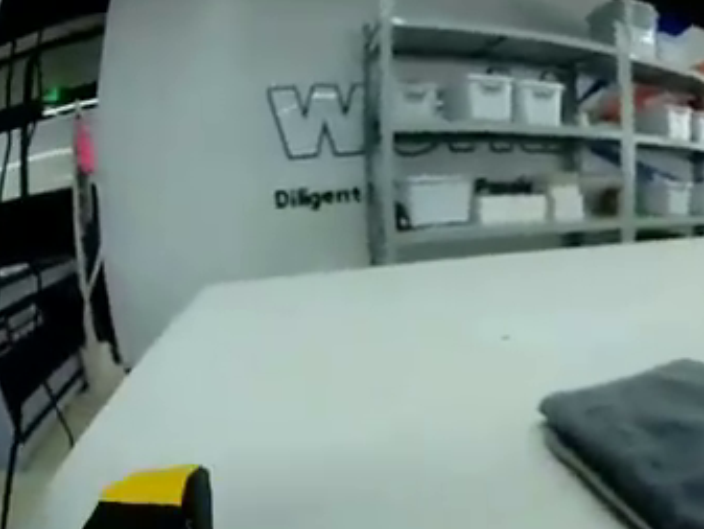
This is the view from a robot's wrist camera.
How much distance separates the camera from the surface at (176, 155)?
250 cm
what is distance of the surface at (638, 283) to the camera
70 cm
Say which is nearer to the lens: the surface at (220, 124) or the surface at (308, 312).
the surface at (308, 312)
